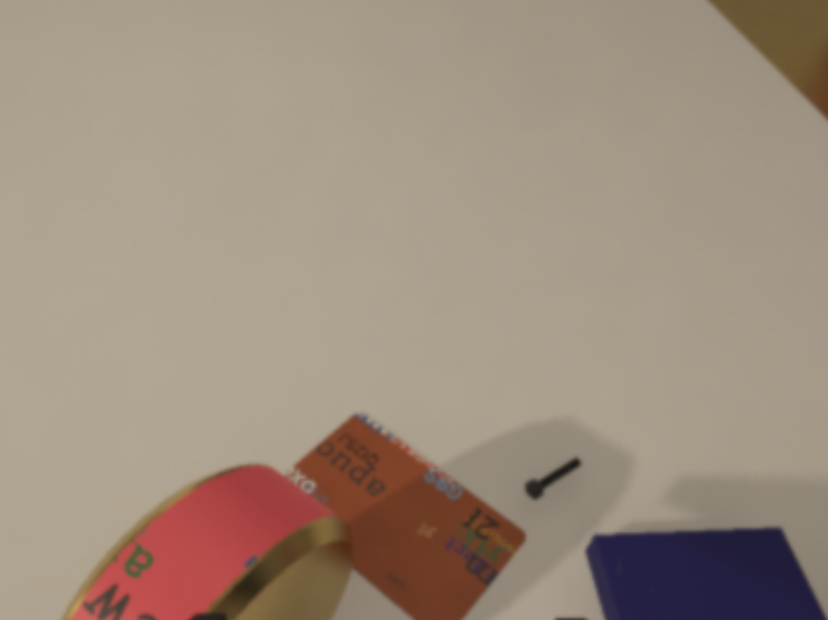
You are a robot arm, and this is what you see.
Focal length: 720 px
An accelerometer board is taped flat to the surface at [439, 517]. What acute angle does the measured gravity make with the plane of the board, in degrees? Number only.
90
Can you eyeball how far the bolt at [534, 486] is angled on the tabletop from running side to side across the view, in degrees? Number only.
36
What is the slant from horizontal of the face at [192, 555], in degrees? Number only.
2
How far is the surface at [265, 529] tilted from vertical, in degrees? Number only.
69
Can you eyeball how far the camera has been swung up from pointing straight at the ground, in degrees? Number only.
47
